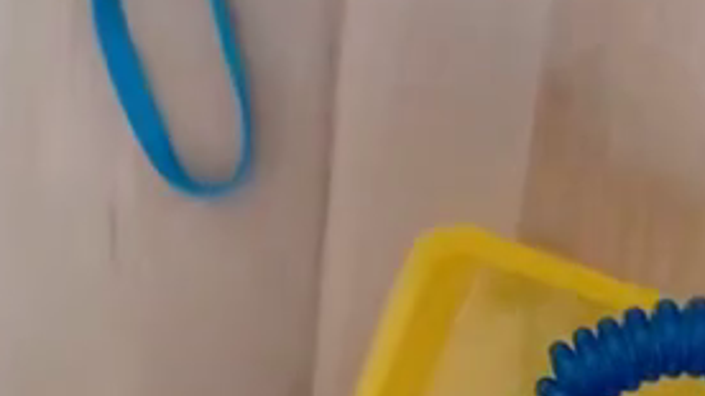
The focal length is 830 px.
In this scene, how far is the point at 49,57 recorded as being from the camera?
0.203m

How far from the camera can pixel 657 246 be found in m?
0.191

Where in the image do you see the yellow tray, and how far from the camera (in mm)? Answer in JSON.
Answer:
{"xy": [448, 387], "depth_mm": 204}

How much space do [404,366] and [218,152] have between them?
0.229 feet

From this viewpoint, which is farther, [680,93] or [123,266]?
[123,266]

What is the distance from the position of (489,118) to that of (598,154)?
27 millimetres

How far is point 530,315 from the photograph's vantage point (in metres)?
0.197

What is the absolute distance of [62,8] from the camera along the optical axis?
200 mm

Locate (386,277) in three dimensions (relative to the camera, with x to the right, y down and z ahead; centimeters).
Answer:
(0.9, 1.9, 20.2)

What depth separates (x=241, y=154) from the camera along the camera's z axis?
0.659 feet

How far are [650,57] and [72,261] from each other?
0.144m

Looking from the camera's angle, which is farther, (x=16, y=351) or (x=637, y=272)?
(x=16, y=351)

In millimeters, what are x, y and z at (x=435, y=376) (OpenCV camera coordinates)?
(21, 45, 204)

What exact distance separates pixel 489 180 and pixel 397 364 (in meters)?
0.059

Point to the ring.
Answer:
(573,381)

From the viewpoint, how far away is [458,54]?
0.190m

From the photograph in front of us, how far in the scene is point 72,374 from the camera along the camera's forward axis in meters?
0.218

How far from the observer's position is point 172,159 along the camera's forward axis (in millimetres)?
203
